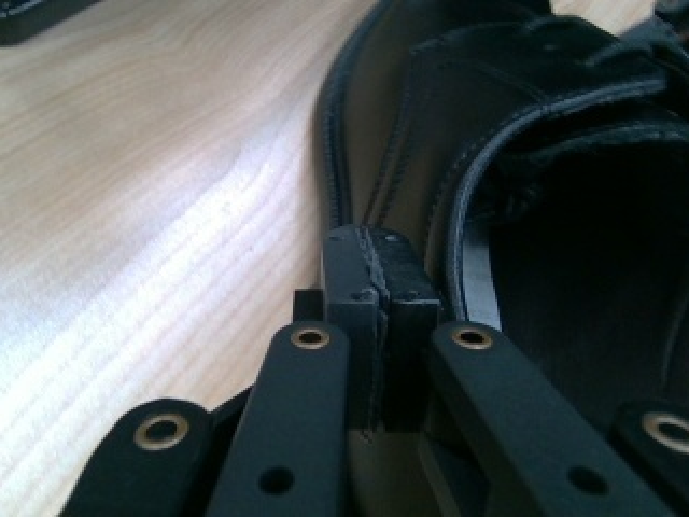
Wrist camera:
What distance is the point at (336, 416) from the camera at, in m?
Answer: I'd say 0.059 meters.
What distance is the point at (147, 319) from the camera at, in m?
Answer: I'd say 0.146 meters.
What distance is the point at (274, 298) from the camera at, in m?
Answer: I'd say 0.166 meters.
What distance is the point at (9, 238) from the camera at, in m?
Answer: I'd say 0.137 meters.
What distance is the point at (177, 162) from the camera at, in m?
Answer: I'd say 0.169 meters.
